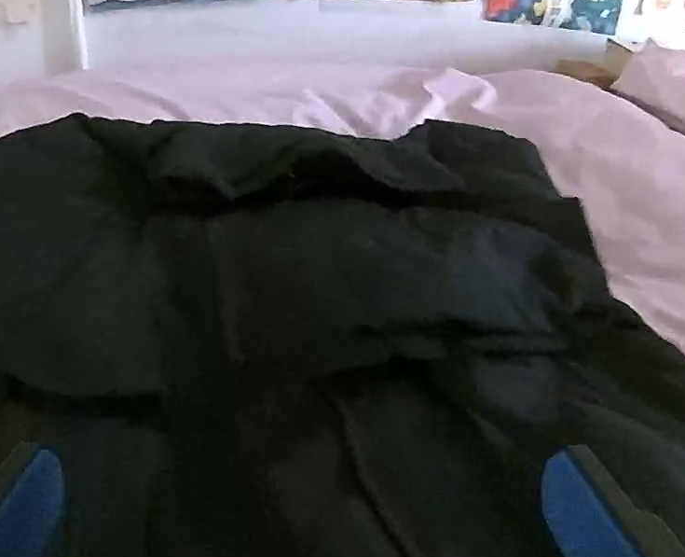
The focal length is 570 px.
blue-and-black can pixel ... not visible
